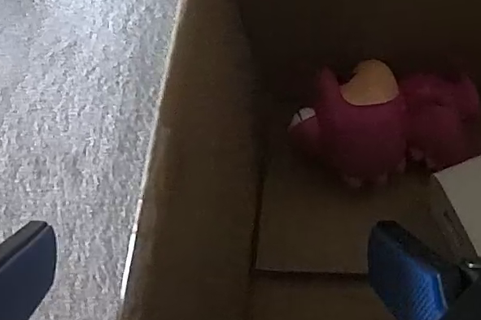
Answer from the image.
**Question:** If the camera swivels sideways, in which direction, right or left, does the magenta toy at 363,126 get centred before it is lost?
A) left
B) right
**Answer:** B

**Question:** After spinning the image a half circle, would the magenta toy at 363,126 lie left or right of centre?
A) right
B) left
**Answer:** B

